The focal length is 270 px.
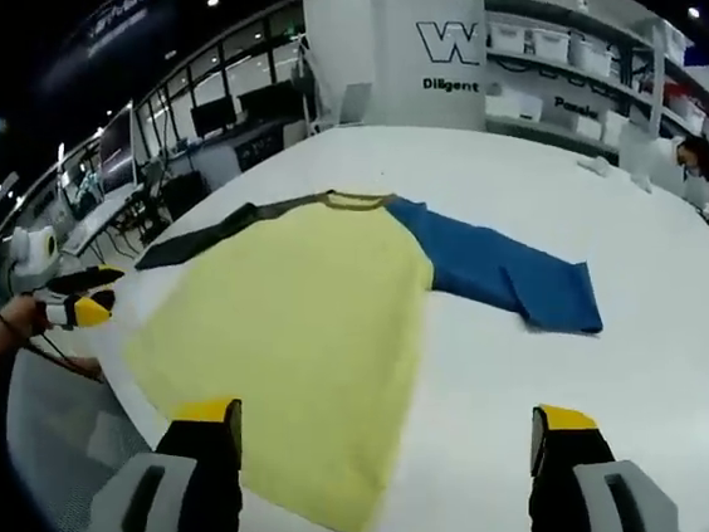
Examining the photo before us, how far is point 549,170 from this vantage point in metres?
0.53

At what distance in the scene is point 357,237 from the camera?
35.7 cm

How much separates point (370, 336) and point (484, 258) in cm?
16.9

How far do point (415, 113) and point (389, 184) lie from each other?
231.7cm

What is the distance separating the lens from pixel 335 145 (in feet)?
2.69

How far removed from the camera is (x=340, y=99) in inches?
85.81

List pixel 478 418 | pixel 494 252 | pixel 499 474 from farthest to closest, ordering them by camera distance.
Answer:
pixel 494 252 > pixel 478 418 > pixel 499 474

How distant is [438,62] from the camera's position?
1872mm

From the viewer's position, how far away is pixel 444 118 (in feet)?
7.23

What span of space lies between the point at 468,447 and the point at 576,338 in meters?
0.16

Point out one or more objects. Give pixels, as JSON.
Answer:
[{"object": "person", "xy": [705, 165]}]

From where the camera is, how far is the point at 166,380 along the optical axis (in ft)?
0.72

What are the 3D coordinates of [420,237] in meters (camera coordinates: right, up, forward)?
(0.085, 0.038, 0.335)

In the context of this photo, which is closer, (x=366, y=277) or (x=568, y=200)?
(x=366, y=277)

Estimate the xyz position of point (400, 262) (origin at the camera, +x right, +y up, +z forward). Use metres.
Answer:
(0.053, 0.004, 0.304)

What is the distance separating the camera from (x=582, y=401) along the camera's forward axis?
138mm

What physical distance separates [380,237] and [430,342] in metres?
0.17

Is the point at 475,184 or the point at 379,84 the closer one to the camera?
the point at 475,184
